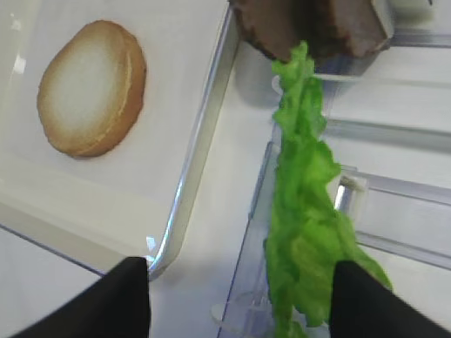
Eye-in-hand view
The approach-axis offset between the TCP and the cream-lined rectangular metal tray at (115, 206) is 7 inches.
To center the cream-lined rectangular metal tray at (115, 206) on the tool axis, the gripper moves 3 inches left and 2 inches down.
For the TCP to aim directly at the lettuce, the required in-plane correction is 1 inch right and 0 inches up.
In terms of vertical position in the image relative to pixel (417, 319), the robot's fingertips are further up.
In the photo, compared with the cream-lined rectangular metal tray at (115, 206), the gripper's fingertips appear lower.
